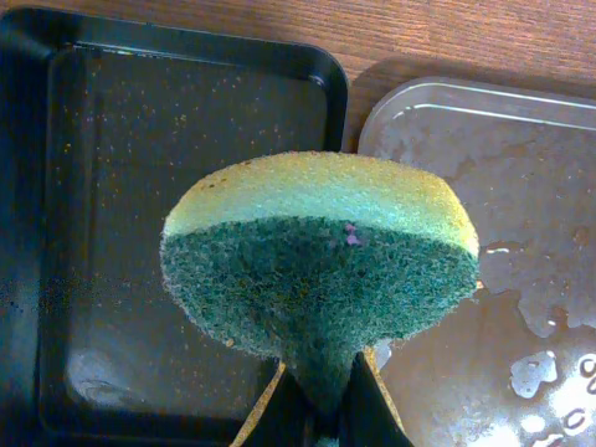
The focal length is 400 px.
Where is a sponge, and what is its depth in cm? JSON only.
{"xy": [320, 246], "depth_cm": 6.8}
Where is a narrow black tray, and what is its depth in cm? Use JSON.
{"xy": [129, 106], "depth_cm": 24.9}
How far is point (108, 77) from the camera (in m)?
0.245
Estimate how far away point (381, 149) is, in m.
0.265
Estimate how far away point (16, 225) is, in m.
0.233
